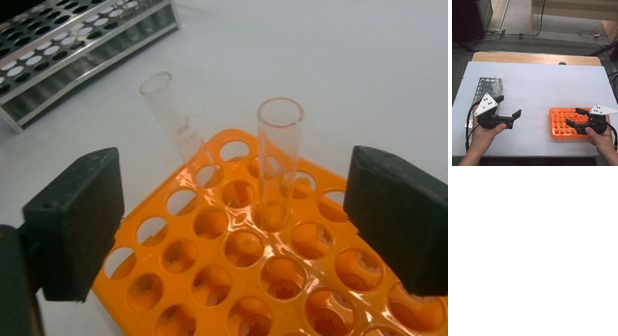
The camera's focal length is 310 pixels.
Is point (196, 206) less than 0.07 metres from the camera? (Y/N) N
What distance is point (83, 239) from the camera at in meters? 0.072 metres
Who's closer to the camera, point (338, 266) or point (218, 35)? point (338, 266)
Point (231, 67) is how far from point (218, 35) in meters? 0.076 metres
Tell me the distance between point (377, 226) and point (157, 45). Answer in meters. 0.375 metres
Find which of point (231, 67) and point (157, 45) lies farther from the camera. point (157, 45)
How far is point (83, 239) away from point (338, 266) in meters? 0.107 metres
